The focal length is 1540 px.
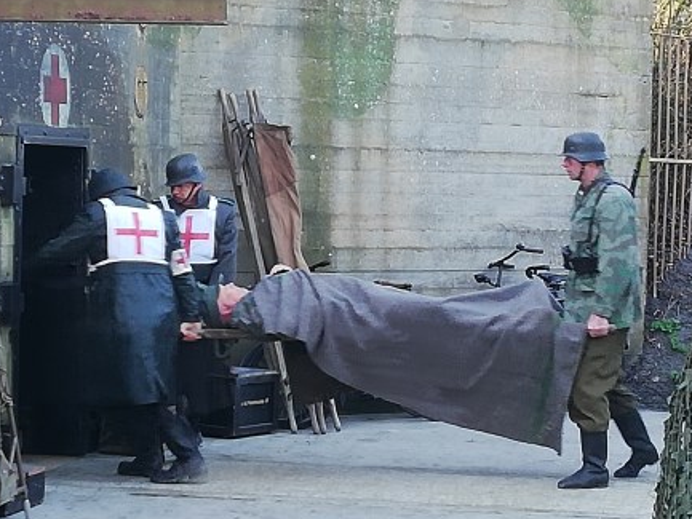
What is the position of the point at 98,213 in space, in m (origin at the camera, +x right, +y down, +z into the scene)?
(-1.37, -0.26, 8.49)

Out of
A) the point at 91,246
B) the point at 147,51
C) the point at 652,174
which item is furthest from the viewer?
the point at 652,174

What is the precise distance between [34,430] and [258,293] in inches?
76.6

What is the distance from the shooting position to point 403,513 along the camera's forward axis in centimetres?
797

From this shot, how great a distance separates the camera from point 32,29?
894 cm

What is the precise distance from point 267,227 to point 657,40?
4.82 m

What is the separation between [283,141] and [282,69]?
69cm

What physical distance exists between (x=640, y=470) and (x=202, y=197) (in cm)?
308

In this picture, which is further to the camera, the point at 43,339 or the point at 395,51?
the point at 395,51

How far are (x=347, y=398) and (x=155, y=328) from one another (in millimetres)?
3318

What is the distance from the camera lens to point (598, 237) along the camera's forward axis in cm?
867

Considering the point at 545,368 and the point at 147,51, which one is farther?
the point at 147,51

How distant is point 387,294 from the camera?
8.91 m

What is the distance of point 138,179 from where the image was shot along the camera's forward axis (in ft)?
34.3

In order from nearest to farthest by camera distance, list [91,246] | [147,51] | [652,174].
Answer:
[91,246], [147,51], [652,174]

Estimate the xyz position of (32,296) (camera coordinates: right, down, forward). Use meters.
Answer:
(-1.92, 0.23, 9.38)

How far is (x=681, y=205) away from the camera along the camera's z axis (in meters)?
14.0

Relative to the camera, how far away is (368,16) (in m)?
11.6

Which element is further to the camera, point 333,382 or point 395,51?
point 395,51

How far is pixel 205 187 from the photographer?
10989mm

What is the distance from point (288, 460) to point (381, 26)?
12.2ft

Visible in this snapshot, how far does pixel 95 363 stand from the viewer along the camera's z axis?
27.9ft

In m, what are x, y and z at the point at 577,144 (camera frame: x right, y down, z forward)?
(1.32, -0.66, 8.77)
